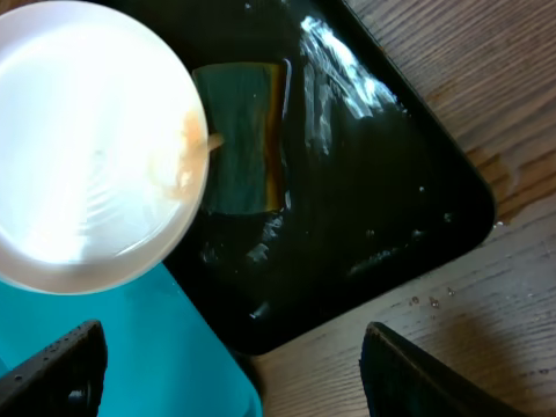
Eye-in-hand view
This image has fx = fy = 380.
fingers to the green sponge @ 241,139 forward along the approach axis (centimetres) = 15.8
the green sponge @ 241,139 horizontal offset from tool tip (centimetres; positive means right) = 0.5
gripper lateral delta to the black tray @ 363,197 (centimetres; use signs: + is right) = 8.3
EE vertical move in image to aim at the green sponge @ 241,139 = up
the black tray @ 363,197 offset from the fingertips along pointing direction (centimetres) = 14.8
